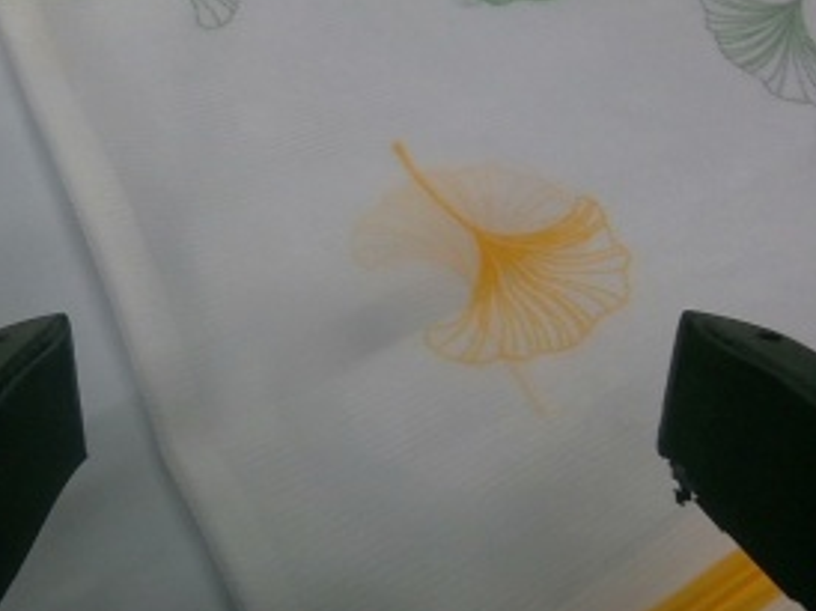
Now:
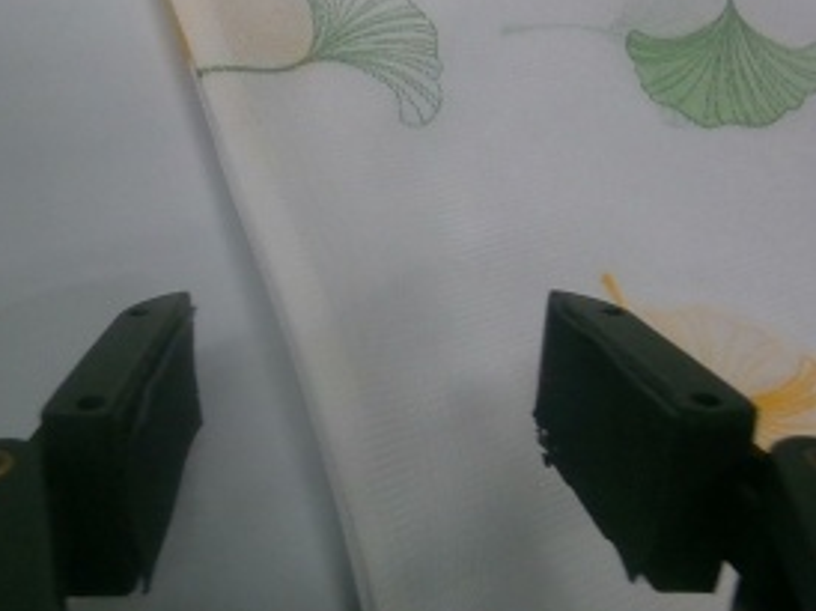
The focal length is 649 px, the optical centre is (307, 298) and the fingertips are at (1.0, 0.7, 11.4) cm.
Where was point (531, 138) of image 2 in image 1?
[325, 28]
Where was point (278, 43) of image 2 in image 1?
out of view
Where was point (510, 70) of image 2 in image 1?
out of view
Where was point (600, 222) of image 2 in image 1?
[390, 97]
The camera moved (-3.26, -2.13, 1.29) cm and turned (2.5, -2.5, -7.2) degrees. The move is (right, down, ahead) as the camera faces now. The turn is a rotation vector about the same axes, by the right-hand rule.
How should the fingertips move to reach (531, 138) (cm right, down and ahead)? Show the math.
In image 1: (325, 28)
Lens distortion: small
Corrected for the turn = (325, 28) rotated by (-2.5, 2.5, 7.2) degrees = (384, 66)
Parallax in x = 384 - 531 = -147 px
Pixels from centre = 384 - 307 = 77 px
Depth = (focal length · move right - pixels from centre · move ahead) / parallax = (649 · (-3.26) - 77 · 1.29) / (-147) = (-2115.74 - 99.33) / (-147) = -2215.07 / (-147) = 15.1 cm
Right of the camera = (x - centre x) · depth / focal length = (531 - 307) · 15.1 / 649 = 5.2 cm
Down from the camera = (y - centre y) · depth / focal length = (138 - 298) · 15.1 / 649 = -3.7 cm
Offset = (right, down, depth) - fingertips = (5.2, -3.7, 15.1) - (1.0, 0.7, 11.4) = (4.2, -4.4, 3.7) cm
Between the fingers? no
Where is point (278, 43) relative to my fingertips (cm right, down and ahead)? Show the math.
In image 1: out of view, so can't triangulate
Estimated depth ≈ 14.8 cm
Right of the camera = (x - centre x) · depth / focal length = (278 - 307) · 14.8 / 649 = -0.7 cm
Down from the camera = (y - centre y) · depth / focal length = (43 - 298) · 14.8 / 649 = -5.8 cm
Offset = (right, down, depth) - fingertips = (-0.7, -5.8, 14.8) - (1.0, 0.7, 11.4) = (-1.7, -6.5, 3.4) cm
Between the fingers? no
